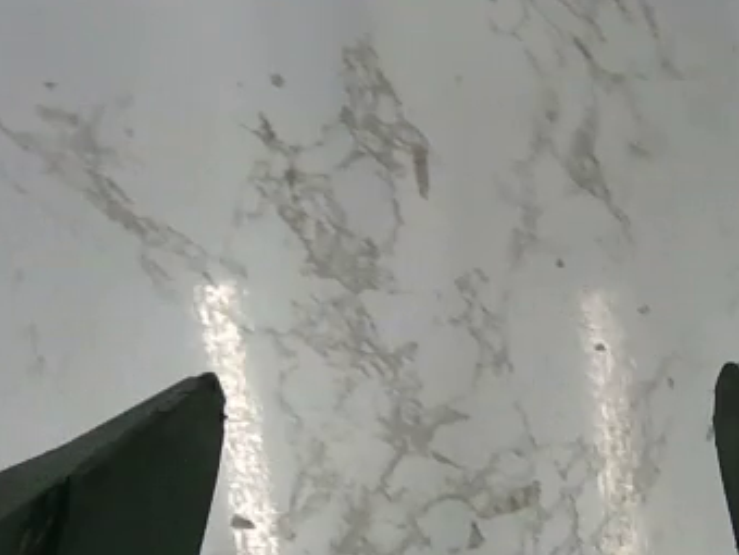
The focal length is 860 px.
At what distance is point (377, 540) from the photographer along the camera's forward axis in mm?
338

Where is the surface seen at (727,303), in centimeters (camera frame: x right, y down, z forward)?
(14.3, 1.0, 32.6)

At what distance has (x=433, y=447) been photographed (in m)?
0.33

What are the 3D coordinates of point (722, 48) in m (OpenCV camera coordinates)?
(0.136, -0.088, 0.314)

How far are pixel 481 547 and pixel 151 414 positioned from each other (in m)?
0.24

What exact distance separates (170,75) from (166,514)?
0.22 m

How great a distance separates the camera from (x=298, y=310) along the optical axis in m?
0.33

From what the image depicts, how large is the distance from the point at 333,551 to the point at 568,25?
223mm

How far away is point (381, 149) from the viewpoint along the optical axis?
1.051ft

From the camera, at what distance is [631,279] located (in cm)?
32.5

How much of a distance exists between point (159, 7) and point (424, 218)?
12.1 cm

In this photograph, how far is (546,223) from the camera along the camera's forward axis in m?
0.32

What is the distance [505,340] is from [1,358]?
188 mm

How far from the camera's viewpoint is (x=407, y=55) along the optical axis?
0.32 m

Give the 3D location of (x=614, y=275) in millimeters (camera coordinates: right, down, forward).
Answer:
(96, -1, 325)

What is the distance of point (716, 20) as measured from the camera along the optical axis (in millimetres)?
313

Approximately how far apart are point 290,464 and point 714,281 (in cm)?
18.1

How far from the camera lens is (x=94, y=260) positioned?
12.85 inches
